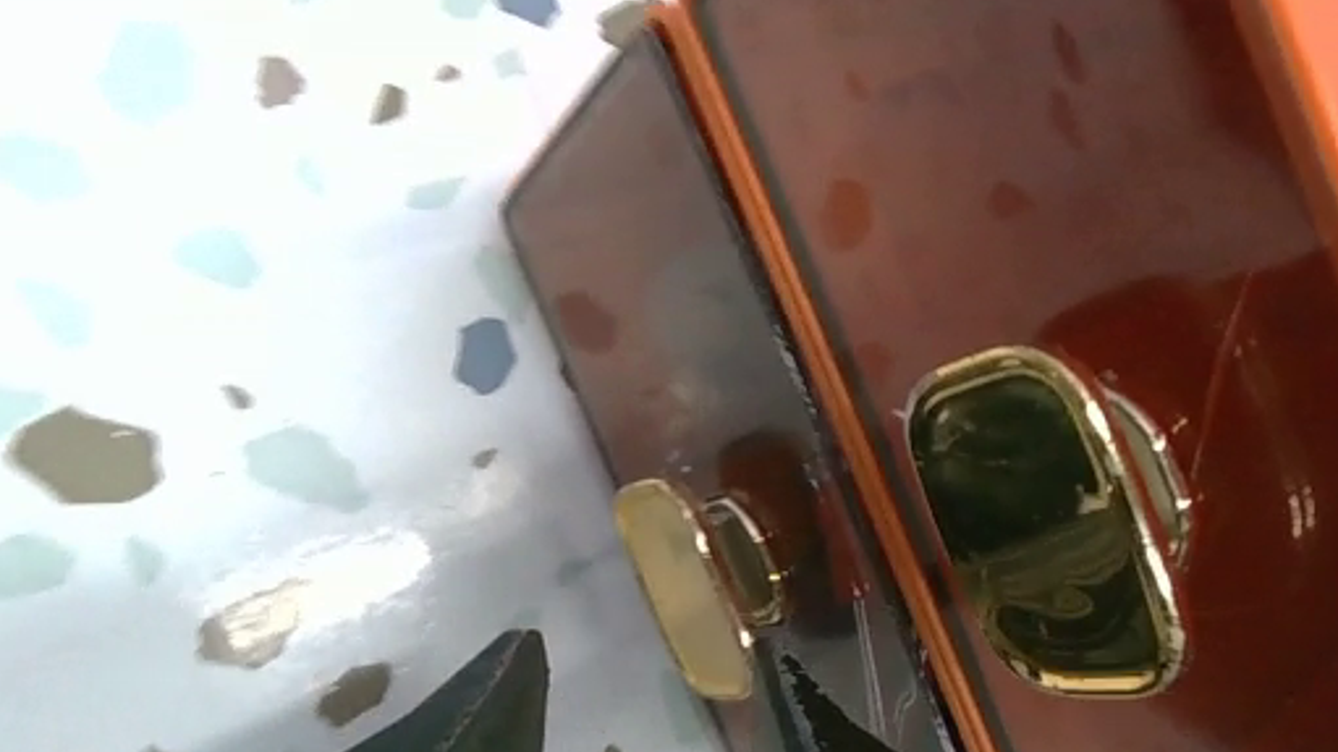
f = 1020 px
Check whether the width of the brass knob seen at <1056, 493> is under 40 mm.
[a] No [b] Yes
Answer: b
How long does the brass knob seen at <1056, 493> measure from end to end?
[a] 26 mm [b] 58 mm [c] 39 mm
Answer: c
